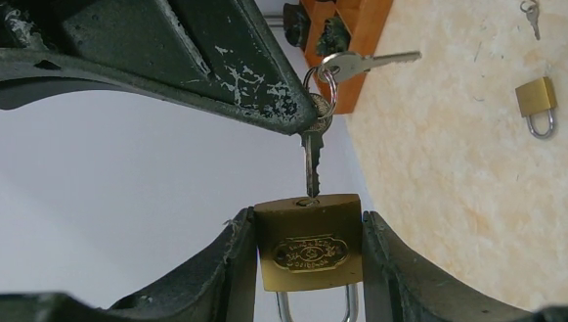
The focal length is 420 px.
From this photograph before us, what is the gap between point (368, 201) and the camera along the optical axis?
2.626 feet

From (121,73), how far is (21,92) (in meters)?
0.052

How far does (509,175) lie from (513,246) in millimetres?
80

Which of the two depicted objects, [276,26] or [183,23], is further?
[276,26]

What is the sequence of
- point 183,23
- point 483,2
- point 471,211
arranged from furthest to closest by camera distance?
point 471,211, point 483,2, point 183,23

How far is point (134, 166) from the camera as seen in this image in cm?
76.5

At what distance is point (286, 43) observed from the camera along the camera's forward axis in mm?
953

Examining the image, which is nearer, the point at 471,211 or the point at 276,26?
the point at 471,211

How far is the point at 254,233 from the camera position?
13.4cm

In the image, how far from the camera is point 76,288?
2.165 feet

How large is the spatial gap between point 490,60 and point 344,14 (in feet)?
1.031

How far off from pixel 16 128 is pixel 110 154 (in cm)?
16.3

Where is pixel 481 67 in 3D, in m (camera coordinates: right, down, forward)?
(0.230, -0.109, 0.478)

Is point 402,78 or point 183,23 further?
point 402,78

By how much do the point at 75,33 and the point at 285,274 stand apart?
0.331ft

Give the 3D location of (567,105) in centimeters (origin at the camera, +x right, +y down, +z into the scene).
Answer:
(26.5, -5.2, 37.5)

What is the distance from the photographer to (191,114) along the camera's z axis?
834 millimetres

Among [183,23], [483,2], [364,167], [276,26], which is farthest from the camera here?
[276,26]

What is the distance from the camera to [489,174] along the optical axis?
482 mm

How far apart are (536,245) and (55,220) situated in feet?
2.264

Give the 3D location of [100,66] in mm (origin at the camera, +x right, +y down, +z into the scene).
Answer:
(-53, -28, 127)

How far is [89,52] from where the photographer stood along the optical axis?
13.3 cm

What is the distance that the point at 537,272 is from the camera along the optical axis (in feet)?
1.405
